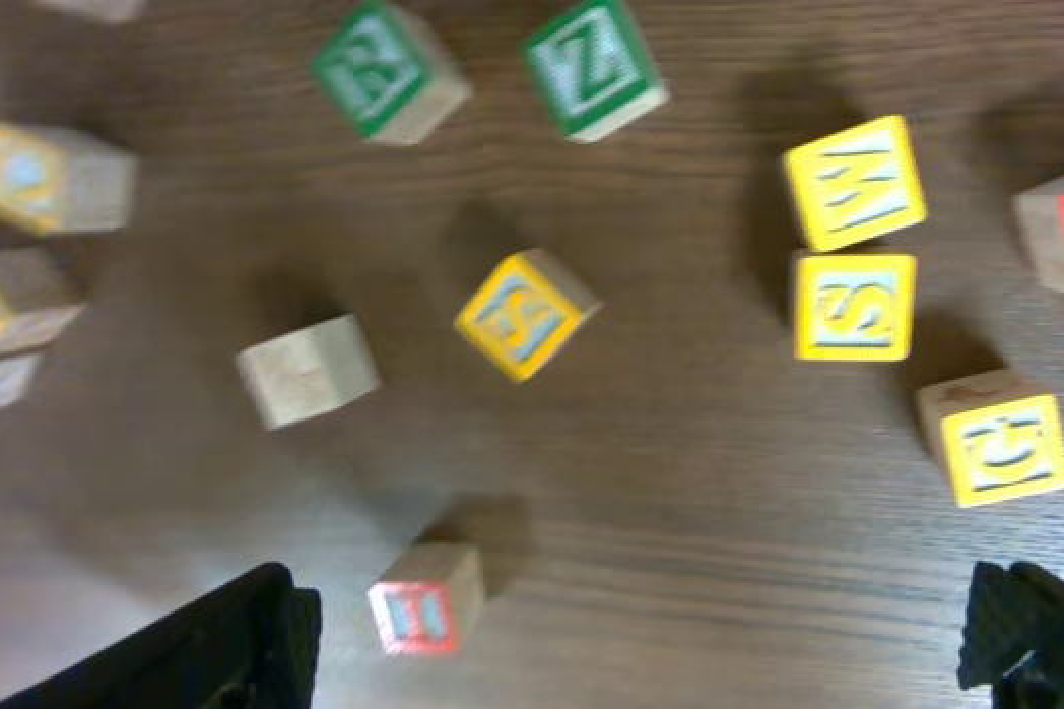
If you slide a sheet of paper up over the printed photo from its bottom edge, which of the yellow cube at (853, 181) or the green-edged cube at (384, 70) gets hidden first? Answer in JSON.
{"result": "the yellow cube"}

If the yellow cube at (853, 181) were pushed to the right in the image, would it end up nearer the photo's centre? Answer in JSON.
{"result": "no"}

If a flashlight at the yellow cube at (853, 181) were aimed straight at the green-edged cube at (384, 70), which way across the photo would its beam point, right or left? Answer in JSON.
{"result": "left"}

